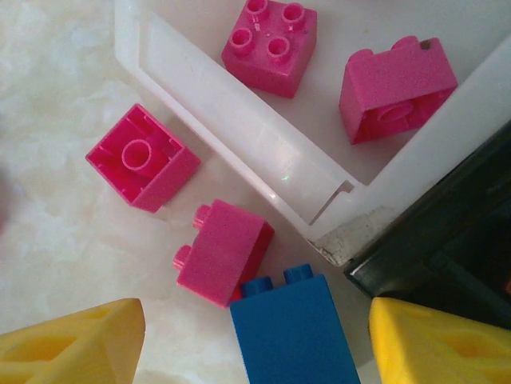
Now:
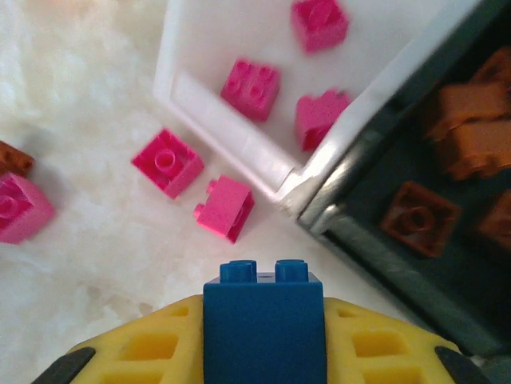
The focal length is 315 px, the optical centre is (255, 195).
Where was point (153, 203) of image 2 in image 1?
[128, 216]
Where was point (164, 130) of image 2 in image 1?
[137, 110]
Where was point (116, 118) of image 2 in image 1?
[83, 91]
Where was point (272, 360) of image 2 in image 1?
moved
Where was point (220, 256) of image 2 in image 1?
hidden
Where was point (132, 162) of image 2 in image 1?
[89, 158]
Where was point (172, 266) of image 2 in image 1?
[151, 312]
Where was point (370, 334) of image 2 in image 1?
on the gripper
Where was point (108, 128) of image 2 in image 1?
[72, 106]
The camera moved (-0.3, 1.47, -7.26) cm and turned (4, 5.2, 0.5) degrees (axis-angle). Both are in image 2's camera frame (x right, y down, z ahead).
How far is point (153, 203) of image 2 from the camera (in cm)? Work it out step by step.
Match in image 1: (128, 216)
Lens distortion: small
Without the rotation = (128, 216) rotated by (-4, -5.2, -0.5) degrees = (93, 241)
Shift in x = 93 - 153 = -60 px
Pixels from centre = 93 - 255 = -162 px
Depth = (focal length · move right - pixels from centre · move ahead) / shift = (315 · (-0.3) - (-162) · (-7.26)) / (-60) = (-94.5 - 1176.12) / (-60) = -1270.62 / (-60) = 21.2 cm
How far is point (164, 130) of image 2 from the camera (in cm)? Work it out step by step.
Match in image 1: (137, 110)
Lens distortion: small
Without the rotation = (137, 110) rotated by (-4, -5.2, -0.5) degrees = (105, 132)
Shift in x = 105 - 164 = -59 px
Pixels from centre = 105 - 255 = -150 px
Depth = (focal length · move right - pixels from centre · move ahead) / shift = (315 · (-0.3) - (-150) · (-7.26)) / (-59) = (-94.5 - 1089) / (-59) = -1183.5 / (-59) = 20.1 cm
